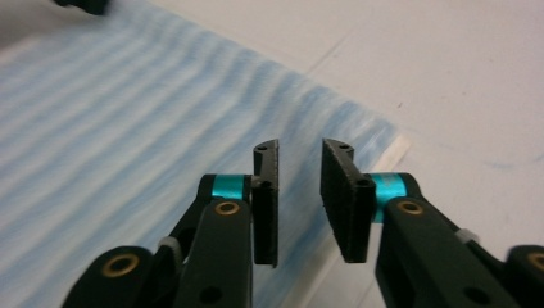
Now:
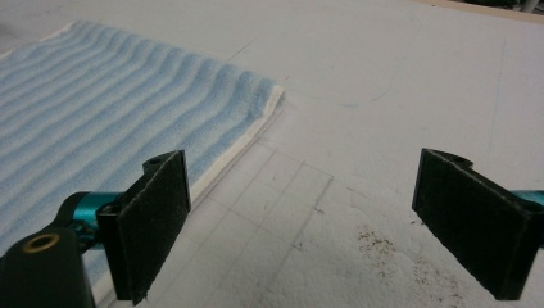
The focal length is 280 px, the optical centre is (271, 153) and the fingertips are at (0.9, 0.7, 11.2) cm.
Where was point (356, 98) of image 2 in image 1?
[508, 153]
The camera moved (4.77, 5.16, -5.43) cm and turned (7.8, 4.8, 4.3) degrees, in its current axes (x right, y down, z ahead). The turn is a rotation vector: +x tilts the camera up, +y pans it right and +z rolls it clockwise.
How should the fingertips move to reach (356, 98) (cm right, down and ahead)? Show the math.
In image 1: (508, 153)
Lens distortion: small
With the camera's turn undone = (508, 153) rotated by (-7.8, -4.8, -4.3) degrees = (472, 174)
Shift in x = 472 − 356 = 116 px
Pixels from centre = 472 − 271 = 201 px
Depth = (focal length × move right − pixels from centre × move ahead) / shift = (280 × 4.77 − 201 × (-5.43)) / 116 = (1335.6 − (-1091.43)) / 116 = 2427.03 / 116 = 20.9 cm
Right of the camera = (x − centre x) × depth / focal length = (356 − 271) × 20.9 / 280 = 6.3 cm
Down from the camera = (y − centre y) × depth / focal length = (98 − 153) × 20.9 / 280 = -4.1 cm
Offset = (right, down, depth) − fingertips = (6.3, -4.1, 20.9) − (0.9, 0.7, 11.2) = (5.4, -4.8, 9.7) cm
Is that point where the fingertips would close? no
